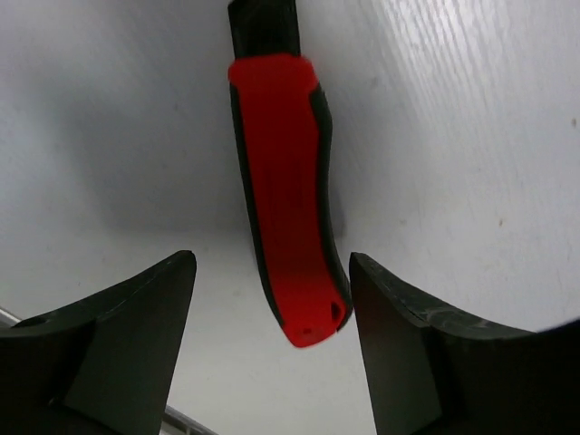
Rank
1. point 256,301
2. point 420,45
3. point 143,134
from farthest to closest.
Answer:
point 256,301, point 143,134, point 420,45

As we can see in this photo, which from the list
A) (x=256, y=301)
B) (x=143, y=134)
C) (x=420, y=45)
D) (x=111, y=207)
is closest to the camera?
(x=420, y=45)

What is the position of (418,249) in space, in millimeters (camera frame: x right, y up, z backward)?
(64, -14, -168)

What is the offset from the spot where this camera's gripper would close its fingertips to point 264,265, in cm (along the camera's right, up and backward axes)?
(-0.3, -0.2, -0.2)

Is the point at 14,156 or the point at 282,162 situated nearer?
the point at 282,162

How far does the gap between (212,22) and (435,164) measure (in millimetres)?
96

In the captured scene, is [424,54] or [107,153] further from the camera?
[107,153]

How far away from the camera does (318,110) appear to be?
0.11 m

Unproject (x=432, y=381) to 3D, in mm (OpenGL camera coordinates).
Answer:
(27, -29, -63)

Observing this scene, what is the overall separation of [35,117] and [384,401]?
0.501 feet

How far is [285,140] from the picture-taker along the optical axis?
115 millimetres

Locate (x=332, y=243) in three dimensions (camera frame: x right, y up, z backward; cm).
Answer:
(2.0, -0.9, -14.8)

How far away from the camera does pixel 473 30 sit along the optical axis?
0.11 metres

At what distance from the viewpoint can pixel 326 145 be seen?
0.12 m

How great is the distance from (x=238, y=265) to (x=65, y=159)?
8.9 centimetres

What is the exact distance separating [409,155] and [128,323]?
0.11m

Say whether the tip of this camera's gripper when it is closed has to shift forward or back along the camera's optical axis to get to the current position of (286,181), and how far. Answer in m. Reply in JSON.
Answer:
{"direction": "back", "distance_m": 0.025}

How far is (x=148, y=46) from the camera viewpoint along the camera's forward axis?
0.12 meters

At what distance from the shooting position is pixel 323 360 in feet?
0.77

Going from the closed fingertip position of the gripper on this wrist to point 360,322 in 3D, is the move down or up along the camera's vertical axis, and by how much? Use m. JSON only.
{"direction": "down", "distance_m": 0.019}

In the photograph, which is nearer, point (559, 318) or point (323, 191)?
point (323, 191)

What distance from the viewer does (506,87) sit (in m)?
0.12

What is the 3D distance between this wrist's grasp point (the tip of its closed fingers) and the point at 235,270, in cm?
3.8

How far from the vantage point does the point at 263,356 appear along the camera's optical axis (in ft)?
0.77

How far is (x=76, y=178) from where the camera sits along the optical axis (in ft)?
0.49

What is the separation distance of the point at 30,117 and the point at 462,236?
0.19 metres

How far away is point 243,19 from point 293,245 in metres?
0.08
